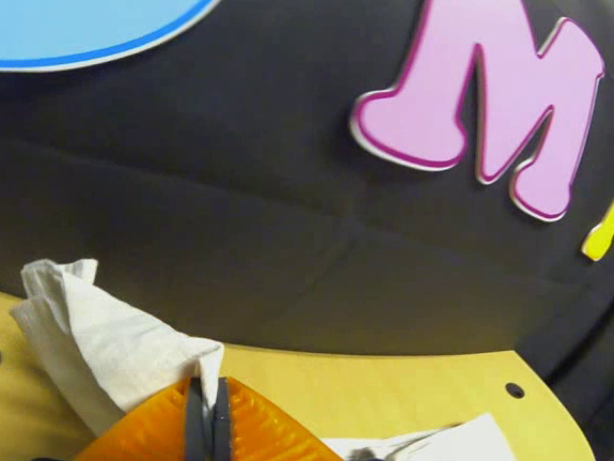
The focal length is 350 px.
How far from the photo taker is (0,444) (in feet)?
0.470

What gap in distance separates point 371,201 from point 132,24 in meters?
0.240

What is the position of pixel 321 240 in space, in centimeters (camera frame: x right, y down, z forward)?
(1.4, 1.0, 30.6)

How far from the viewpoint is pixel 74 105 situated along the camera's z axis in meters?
0.185

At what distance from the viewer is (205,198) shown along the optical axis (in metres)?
0.258

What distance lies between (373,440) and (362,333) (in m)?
0.155

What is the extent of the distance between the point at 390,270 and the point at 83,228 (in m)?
0.301

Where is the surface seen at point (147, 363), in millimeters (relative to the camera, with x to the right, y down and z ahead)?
(-62, 63, 119)

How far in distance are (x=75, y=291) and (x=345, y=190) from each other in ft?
0.712

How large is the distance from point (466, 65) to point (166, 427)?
12.97 inches

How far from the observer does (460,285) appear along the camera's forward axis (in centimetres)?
39.5

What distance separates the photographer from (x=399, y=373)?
0.461 m

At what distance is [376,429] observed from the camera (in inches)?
13.43

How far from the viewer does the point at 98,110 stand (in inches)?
7.64

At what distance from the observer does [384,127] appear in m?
0.251

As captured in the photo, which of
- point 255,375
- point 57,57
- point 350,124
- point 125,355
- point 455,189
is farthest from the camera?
point 255,375

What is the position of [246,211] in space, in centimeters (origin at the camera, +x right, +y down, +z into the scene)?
(-4.9, -1.8, 27.2)

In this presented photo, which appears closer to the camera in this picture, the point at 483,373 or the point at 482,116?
the point at 482,116

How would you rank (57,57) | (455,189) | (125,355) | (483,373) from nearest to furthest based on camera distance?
(125,355), (57,57), (455,189), (483,373)

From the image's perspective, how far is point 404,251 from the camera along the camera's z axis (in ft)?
1.105

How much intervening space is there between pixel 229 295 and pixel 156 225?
115mm

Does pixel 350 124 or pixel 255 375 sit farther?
pixel 255 375
